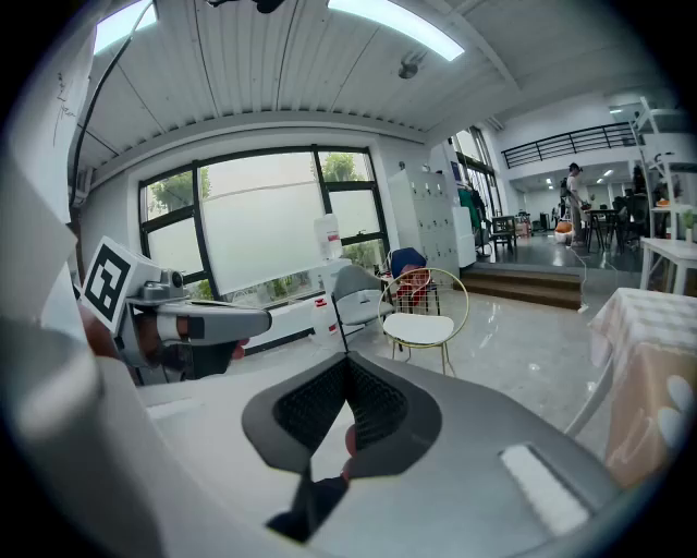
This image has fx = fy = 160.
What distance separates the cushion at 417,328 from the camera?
88 centimetres
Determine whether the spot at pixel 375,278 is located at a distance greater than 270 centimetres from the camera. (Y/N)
N
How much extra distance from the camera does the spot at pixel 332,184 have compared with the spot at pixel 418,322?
123 centimetres
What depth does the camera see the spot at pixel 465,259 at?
243 centimetres
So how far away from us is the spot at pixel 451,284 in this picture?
236 centimetres
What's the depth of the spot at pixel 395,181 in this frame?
208 centimetres
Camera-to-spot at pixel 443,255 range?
223 centimetres
